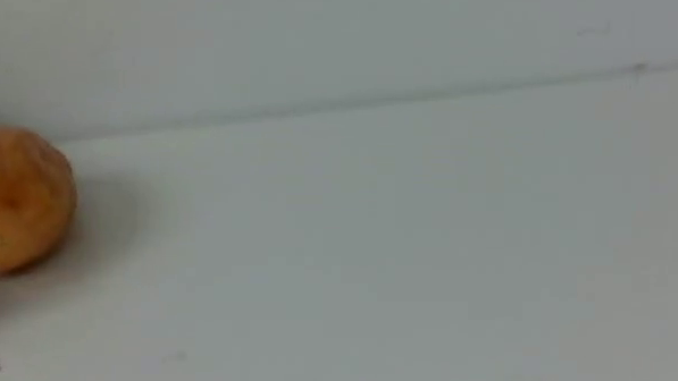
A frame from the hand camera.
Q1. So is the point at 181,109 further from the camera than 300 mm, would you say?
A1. Yes.

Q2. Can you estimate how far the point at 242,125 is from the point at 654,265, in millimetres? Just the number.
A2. 271

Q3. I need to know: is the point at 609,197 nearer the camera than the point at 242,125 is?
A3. Yes.

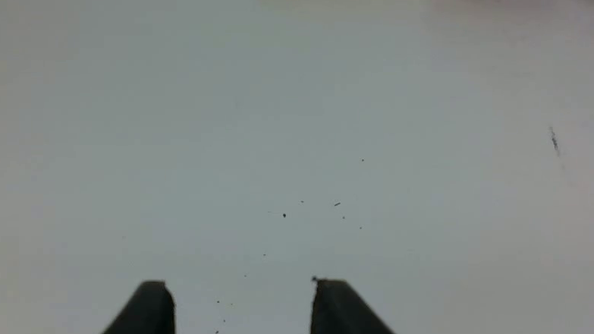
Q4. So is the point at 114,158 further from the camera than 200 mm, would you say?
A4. Yes.

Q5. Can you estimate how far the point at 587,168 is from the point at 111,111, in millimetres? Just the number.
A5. 247

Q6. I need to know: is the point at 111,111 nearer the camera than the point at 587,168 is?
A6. No.

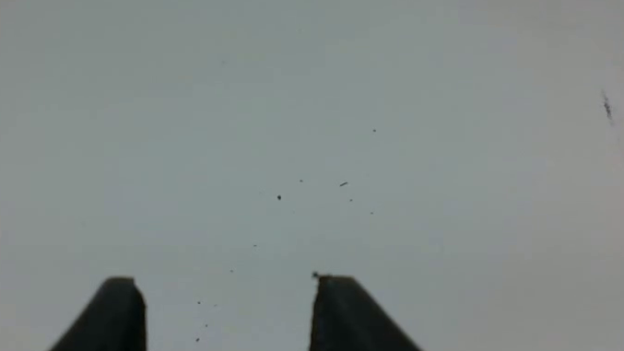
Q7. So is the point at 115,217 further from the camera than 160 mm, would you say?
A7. Yes.

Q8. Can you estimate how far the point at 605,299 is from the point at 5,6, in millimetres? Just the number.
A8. 318

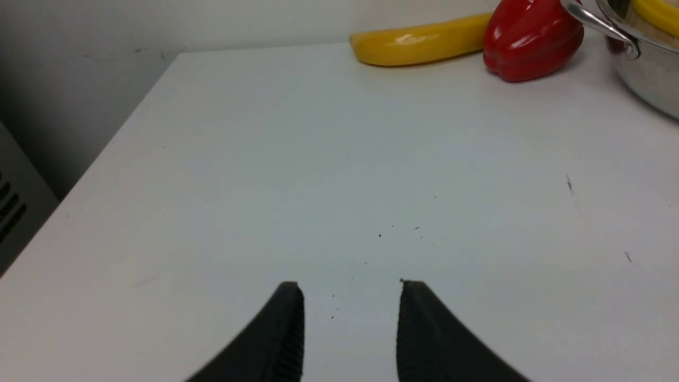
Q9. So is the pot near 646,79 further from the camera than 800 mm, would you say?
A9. No.

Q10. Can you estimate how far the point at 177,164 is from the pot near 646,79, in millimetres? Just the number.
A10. 373

